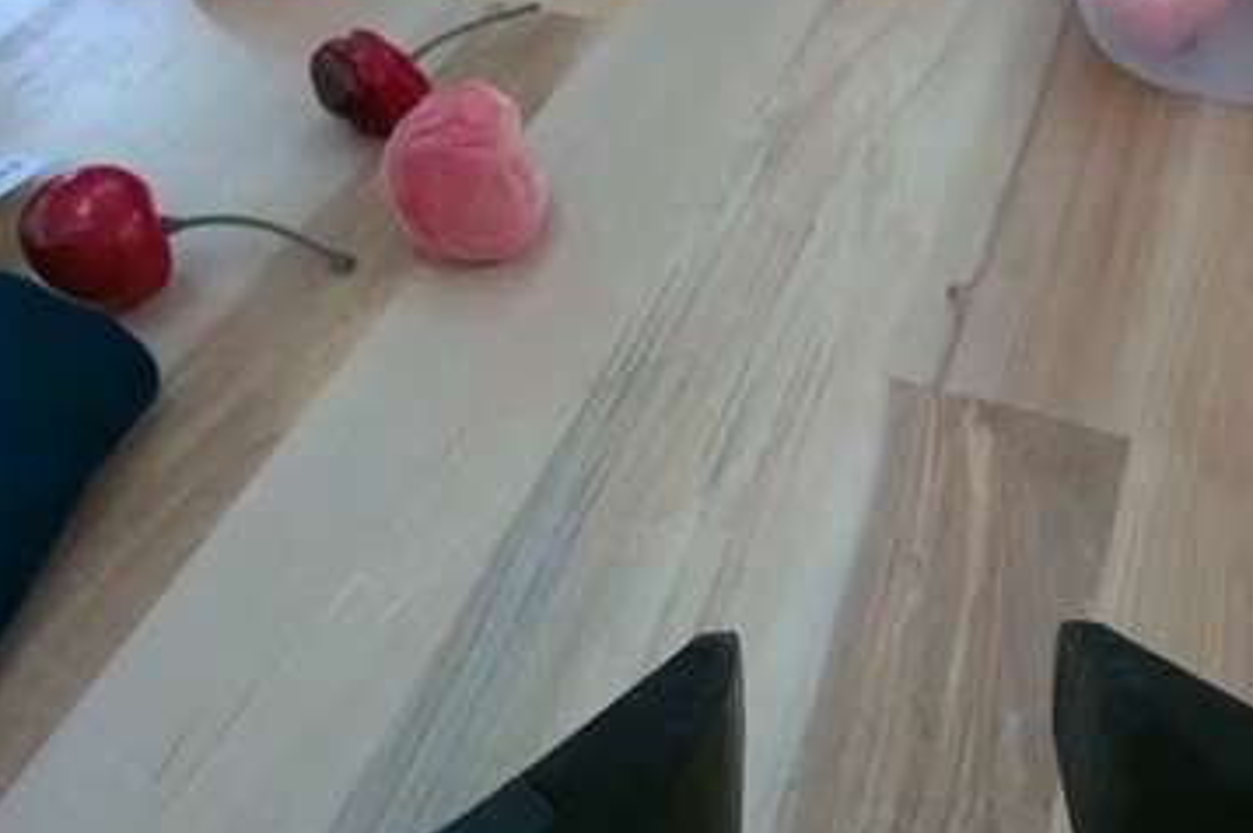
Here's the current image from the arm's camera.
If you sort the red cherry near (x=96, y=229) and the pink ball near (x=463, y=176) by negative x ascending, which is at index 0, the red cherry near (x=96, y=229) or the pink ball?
The pink ball.
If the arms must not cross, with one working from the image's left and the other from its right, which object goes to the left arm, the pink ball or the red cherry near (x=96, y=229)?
The red cherry.
